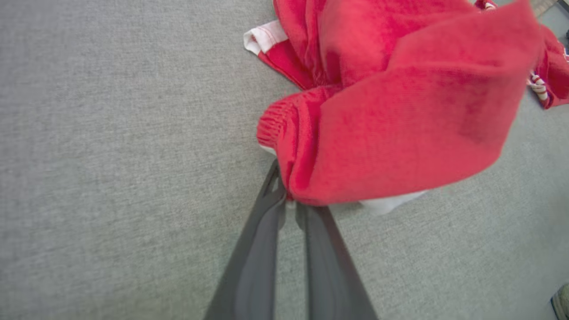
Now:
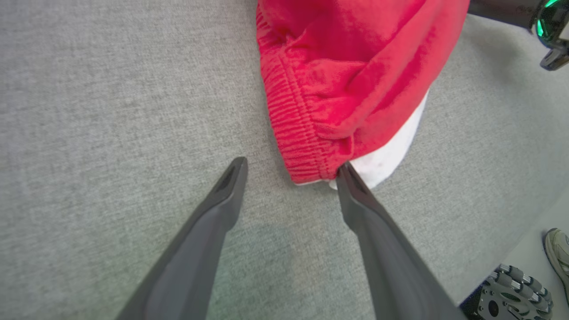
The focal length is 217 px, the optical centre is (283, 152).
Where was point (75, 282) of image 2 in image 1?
out of view
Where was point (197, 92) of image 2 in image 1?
[211, 224]
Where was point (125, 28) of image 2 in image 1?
[147, 156]
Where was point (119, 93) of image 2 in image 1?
[139, 230]
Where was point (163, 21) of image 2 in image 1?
[183, 146]
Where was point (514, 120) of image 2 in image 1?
[518, 217]
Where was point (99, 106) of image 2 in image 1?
[121, 246]
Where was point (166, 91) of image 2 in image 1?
[182, 226]
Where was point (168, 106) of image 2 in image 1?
[183, 243]
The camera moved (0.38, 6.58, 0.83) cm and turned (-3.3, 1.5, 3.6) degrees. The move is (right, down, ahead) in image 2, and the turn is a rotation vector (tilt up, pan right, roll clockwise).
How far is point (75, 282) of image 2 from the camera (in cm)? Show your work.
Same point in image 1: out of view, so can't triangulate
Estimated depth: about 7.7 cm
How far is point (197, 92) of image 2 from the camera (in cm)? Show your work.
Same point in image 1: (211, 224)
Lens distortion: small
Without the rotation = (211, 224) rotated by (3.3, -1.5, -3.6) degrees = (210, 215)
Parallax in y = 215 - 92 = 123 px
Pixels from centre = 215 - 152 = 63 px
Depth = (focal length * move down - pixels from centre * move ahead) / parallax = (217 * 6.58 - 63 * 0.83) / 123 = (1427.86 - 52.29) / 123 = 1375.57 / 123 = 11.2 cm
